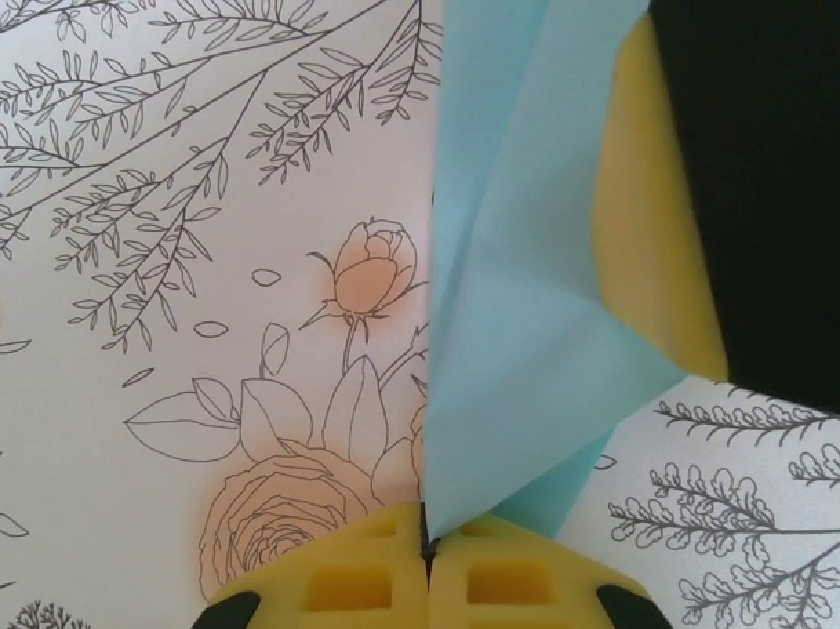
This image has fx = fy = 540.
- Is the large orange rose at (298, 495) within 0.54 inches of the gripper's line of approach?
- No
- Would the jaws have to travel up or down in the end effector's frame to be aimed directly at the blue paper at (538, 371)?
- Up
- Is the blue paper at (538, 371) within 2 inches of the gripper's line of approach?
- Yes
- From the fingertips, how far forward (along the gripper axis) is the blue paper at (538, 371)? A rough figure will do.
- 1 centimeter
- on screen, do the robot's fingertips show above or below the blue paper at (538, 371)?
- Below
